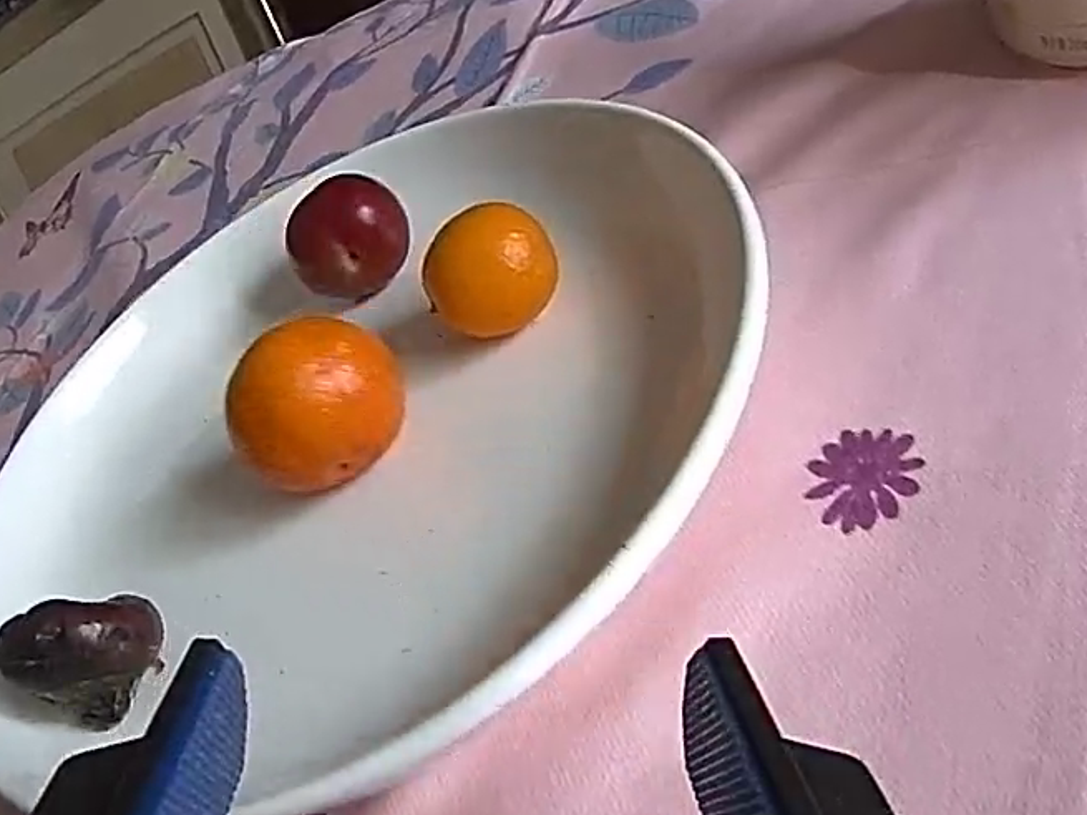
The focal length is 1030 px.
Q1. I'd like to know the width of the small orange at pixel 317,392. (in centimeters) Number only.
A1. 5

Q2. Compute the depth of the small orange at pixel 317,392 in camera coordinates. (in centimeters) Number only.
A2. 25

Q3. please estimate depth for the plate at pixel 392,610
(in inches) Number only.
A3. 9

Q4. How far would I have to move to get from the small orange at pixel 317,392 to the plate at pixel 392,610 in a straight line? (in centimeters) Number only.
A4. 6

